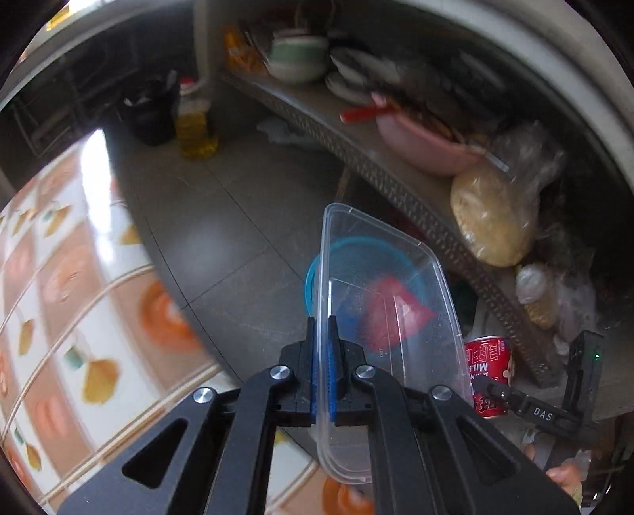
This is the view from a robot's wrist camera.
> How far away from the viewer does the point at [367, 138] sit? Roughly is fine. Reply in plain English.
Looking through the camera, the point at [367, 138] is about 43 centimeters away.
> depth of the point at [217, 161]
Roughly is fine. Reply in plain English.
Measured from the camera, the point at [217, 161] is 82 centimeters away.
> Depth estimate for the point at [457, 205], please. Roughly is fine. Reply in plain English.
From where the picture was taken, the point at [457, 205] is about 37 centimeters away.
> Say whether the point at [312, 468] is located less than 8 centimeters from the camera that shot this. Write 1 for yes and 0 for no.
0
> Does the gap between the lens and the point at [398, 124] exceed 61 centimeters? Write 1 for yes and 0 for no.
0
